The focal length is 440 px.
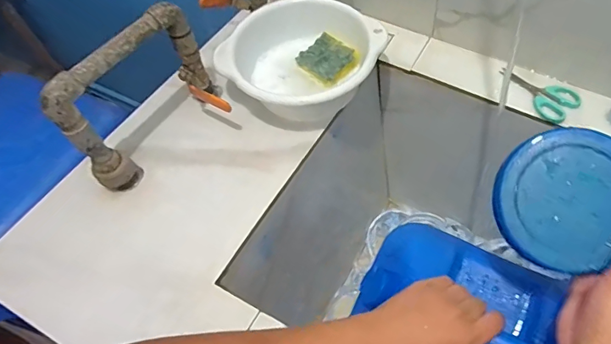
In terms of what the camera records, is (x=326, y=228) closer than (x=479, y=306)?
No

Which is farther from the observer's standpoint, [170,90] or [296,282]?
[296,282]

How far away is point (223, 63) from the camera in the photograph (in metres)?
0.603

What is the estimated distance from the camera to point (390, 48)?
70.0 centimetres

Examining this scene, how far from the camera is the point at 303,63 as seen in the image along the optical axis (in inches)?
26.24

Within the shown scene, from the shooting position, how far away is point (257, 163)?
0.622 metres

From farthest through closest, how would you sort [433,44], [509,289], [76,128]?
[433,44] → [76,128] → [509,289]

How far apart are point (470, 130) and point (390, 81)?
167 mm

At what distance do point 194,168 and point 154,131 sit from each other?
93 mm

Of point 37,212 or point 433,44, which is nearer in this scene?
point 37,212

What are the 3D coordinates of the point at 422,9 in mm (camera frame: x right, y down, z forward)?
(187, -258, 673)

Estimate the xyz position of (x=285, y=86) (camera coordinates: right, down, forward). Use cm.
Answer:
(-2.5, -12.5, 64.8)

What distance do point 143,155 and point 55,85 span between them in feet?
0.573

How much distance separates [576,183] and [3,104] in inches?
37.29

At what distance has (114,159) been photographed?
0.578 meters

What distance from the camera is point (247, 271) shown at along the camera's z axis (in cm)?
58.6

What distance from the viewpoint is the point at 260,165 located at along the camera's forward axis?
61.7cm

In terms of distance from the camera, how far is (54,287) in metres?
0.564

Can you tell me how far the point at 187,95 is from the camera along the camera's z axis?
70.2cm

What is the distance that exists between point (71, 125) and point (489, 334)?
472 mm

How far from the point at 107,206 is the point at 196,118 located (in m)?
0.164

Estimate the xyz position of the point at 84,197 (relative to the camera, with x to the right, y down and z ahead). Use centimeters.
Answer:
(-27.7, 3.3, 61.4)

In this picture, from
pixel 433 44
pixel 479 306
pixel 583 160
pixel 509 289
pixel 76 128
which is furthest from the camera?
pixel 433 44
